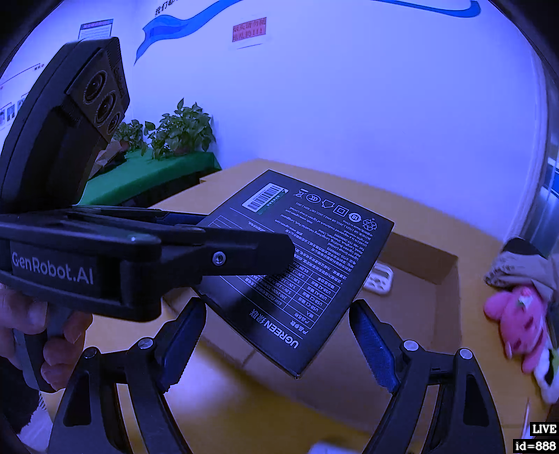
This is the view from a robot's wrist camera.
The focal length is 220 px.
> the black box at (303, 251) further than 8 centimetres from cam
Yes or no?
Yes
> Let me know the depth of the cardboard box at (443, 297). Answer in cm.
30.3 centimetres
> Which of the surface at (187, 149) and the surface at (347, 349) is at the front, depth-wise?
The surface at (347, 349)
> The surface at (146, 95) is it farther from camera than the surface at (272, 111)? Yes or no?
Yes
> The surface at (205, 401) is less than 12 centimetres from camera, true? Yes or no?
No
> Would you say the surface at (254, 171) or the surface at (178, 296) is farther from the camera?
The surface at (254, 171)
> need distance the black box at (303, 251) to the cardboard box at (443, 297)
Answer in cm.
37.4 centimetres
